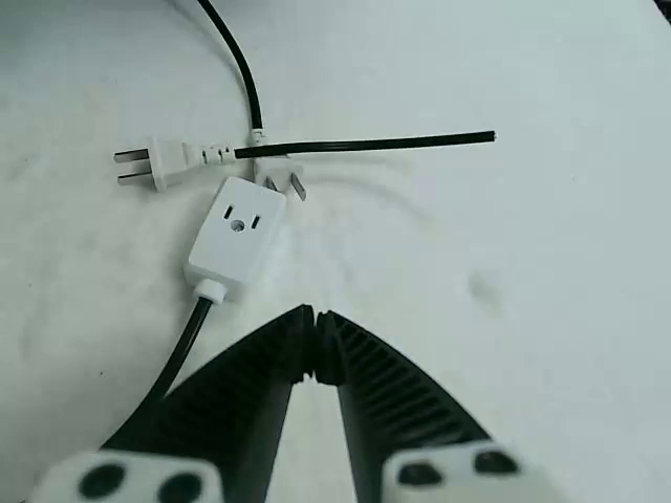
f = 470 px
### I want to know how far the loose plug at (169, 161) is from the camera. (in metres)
~0.21 m

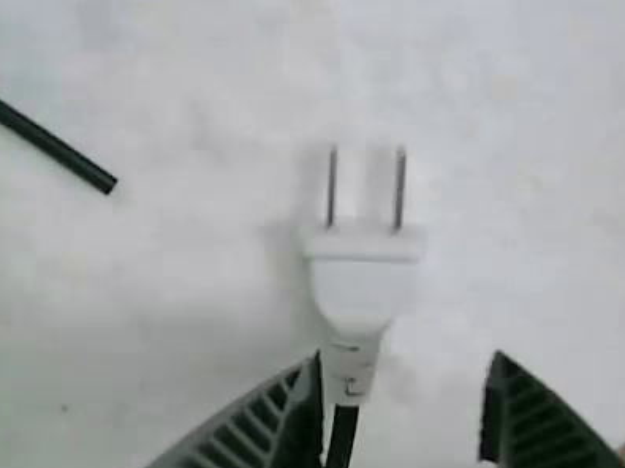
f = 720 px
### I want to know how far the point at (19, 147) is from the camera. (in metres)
~0.14 m

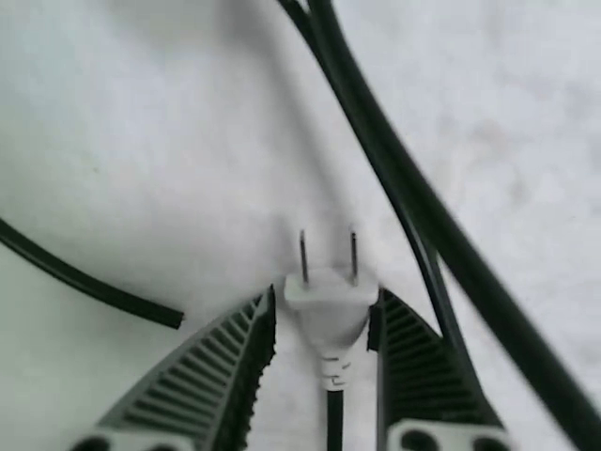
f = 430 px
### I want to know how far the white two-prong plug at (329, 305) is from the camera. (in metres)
~0.12 m

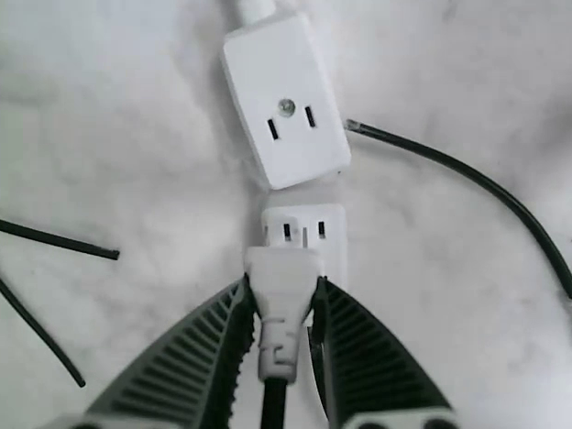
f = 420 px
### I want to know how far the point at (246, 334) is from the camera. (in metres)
~0.12 m

